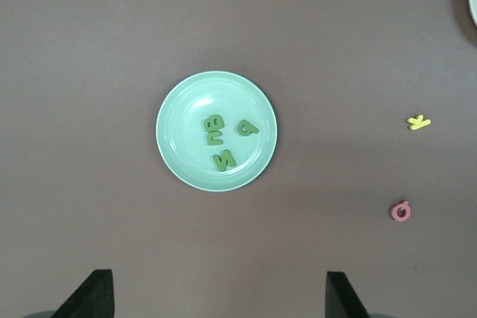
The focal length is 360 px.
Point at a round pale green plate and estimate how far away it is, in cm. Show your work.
Location: (208, 95)
Opposite edges: (156, 131), (276, 131)
Size in pixels = 276 - 156 = 120 px
True size ≈ 19.8 cm
Distance = focal length · true size / size in pixels = 360 · 19.8 / 120 = 59.4 cm
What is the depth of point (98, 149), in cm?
62.3
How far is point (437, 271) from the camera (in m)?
0.66
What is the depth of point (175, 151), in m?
0.61
